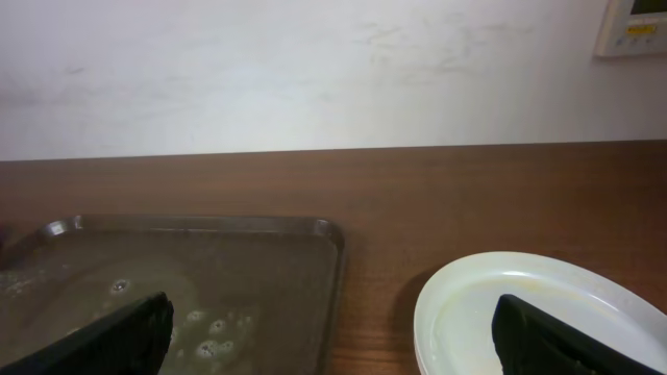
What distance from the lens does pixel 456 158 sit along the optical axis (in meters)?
0.57

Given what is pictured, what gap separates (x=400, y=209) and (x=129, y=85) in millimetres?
536

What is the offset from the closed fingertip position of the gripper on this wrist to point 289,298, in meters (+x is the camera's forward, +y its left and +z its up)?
(0.232, 0.040, -0.074)

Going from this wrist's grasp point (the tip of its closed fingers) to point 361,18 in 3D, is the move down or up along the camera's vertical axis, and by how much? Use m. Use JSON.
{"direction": "up", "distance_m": 0.296}

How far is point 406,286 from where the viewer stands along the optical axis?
32.8cm

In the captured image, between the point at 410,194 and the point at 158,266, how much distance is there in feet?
1.09

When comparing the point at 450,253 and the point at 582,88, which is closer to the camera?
the point at 450,253

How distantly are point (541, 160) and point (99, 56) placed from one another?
773mm

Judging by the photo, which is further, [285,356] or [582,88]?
[582,88]

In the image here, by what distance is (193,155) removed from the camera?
67.1cm

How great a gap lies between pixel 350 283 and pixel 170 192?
0.36m

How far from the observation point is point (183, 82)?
0.60 m

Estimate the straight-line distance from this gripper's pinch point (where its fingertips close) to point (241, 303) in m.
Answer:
0.26

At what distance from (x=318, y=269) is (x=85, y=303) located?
0.779ft

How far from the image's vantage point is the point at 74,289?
360mm

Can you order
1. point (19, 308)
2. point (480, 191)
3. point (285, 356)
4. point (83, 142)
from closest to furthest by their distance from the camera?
1. point (285, 356)
2. point (19, 308)
3. point (480, 191)
4. point (83, 142)

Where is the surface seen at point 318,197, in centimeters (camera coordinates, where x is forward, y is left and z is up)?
(49.0, 1.7, -1.6)

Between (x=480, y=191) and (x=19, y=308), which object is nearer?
(x=19, y=308)

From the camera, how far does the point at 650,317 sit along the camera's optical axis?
0.25 m

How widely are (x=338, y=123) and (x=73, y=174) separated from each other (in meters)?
0.51

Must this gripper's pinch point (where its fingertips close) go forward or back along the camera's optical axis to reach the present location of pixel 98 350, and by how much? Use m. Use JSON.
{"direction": "back", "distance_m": 0.028}

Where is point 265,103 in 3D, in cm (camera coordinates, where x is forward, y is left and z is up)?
(60.6, 11.7, 14.8)

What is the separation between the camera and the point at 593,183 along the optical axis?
1.520 ft

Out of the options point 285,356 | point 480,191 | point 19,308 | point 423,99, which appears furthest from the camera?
point 423,99

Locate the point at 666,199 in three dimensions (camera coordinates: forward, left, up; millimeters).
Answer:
(419, -420, -17)

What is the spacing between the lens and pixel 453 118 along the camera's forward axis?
58.2cm

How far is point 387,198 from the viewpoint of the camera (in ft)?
1.55
